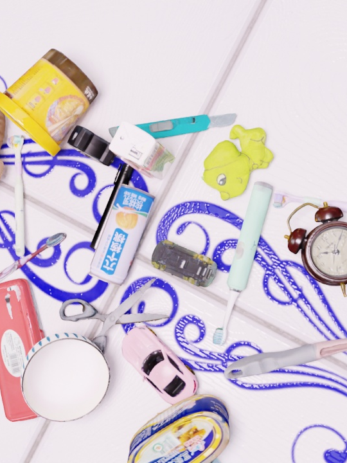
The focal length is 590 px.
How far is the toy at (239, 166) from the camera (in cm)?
79.8
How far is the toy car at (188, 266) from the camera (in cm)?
79.8
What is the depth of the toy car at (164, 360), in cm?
79.3
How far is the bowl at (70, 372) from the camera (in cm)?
79.2
